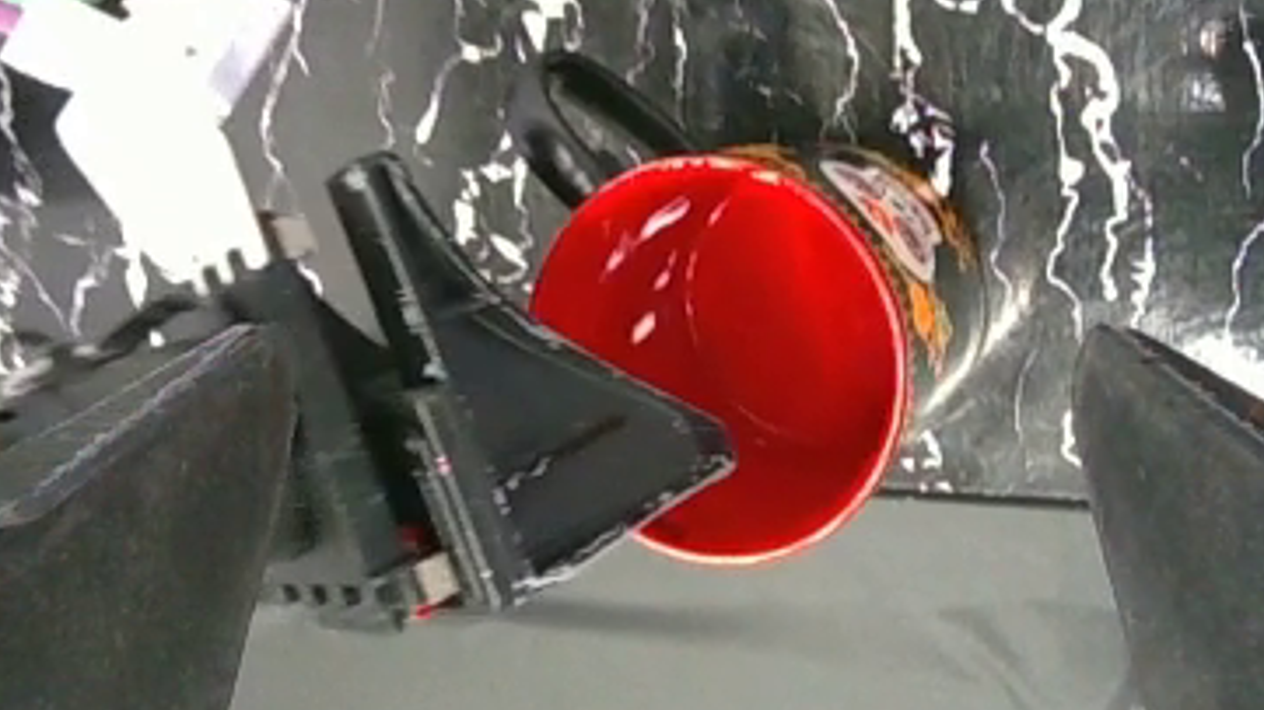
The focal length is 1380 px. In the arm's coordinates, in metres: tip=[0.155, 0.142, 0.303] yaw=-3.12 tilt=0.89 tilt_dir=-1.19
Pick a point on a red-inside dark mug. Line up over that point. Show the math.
Red-inside dark mug: at (796, 292)
Going straight down, the gripper lands at: (1074, 202)
Error right in the image ≈ -0.070 m
Error up in the image ≈ -0.024 m
Image right, in the arm's axes = (cos(yaw), sin(yaw)) = (cos(-3.12), sin(-3.12)) = (-1.000, -0.022)
Image up, in the arm's axes = (-sin(yaw), cos(yaw)) = (0.022, -1.000)
Move = error right × image right + error up × image up = -0.070 × (-1.000, -0.022) + (-0.024) × (0.022, -1.000) = (0.069, 0.026) m
Target = tip + move = (0.155, 0.142) + (0.069, 0.026) = (0.224, 0.168) m
Distance to move = √(0.069² + 0.026²) = 0.074 m
Lined up before the move (within 0.02 m)? 0.074 ≥ 0.02, so no
